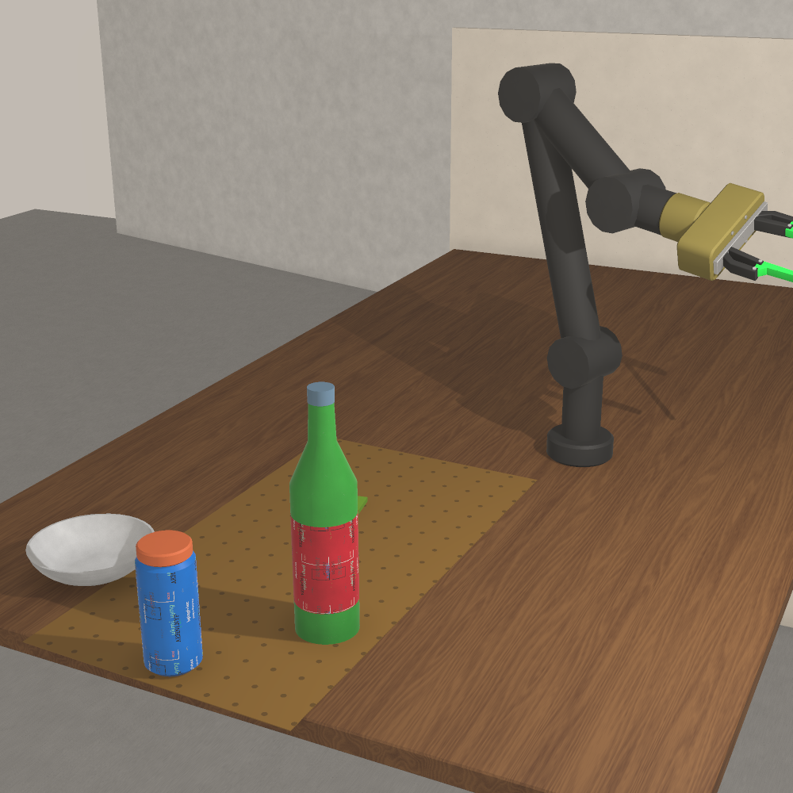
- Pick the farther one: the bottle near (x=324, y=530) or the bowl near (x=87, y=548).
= bowl
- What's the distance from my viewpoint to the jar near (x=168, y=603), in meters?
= 1.31
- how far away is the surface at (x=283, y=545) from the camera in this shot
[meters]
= 1.63
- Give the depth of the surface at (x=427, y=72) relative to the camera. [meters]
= 5.28
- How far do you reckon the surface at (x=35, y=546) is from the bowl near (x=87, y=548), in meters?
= 0.07
